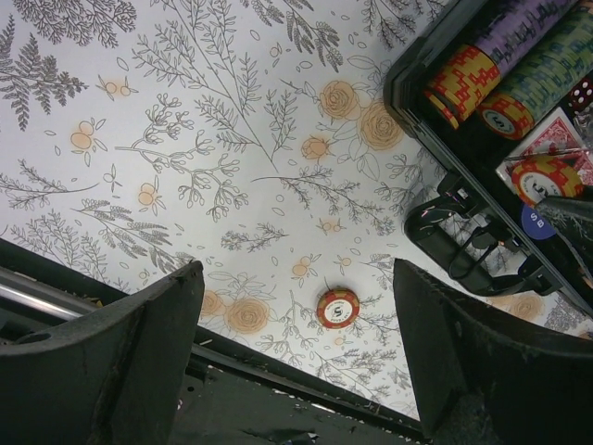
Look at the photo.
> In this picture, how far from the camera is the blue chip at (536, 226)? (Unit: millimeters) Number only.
285
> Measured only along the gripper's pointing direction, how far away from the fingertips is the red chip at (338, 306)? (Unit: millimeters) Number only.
75
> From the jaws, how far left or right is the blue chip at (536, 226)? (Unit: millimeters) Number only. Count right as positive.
188
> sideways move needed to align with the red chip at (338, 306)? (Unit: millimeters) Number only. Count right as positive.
36
